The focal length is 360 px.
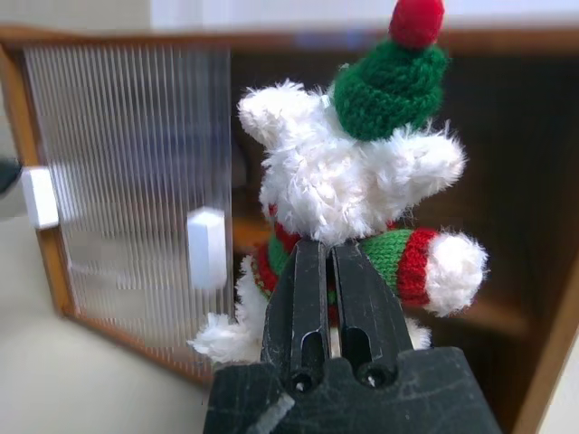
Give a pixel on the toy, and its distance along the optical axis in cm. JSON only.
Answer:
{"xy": [353, 181], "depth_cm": 11.0}

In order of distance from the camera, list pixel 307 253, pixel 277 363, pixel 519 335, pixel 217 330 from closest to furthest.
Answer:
pixel 277 363 < pixel 307 253 < pixel 217 330 < pixel 519 335

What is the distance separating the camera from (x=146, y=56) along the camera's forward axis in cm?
26.1

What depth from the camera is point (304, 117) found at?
120mm

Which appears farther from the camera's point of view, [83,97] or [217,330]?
[83,97]

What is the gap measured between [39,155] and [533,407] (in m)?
0.458

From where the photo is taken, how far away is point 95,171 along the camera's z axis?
1.085 ft

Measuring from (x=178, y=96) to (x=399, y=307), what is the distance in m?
0.244

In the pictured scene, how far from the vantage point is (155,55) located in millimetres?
259

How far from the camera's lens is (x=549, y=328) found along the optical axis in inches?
7.59

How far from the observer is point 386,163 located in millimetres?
108

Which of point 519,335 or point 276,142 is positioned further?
point 519,335

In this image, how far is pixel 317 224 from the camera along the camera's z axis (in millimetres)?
108

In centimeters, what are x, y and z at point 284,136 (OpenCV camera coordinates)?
(0.0, -2.8, 12.0)

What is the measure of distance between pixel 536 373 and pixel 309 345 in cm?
19.9

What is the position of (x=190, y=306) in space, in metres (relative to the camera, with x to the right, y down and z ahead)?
(-0.083, 0.078, 0.311)

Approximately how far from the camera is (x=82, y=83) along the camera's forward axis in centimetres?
30.6

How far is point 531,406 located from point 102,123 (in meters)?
0.376
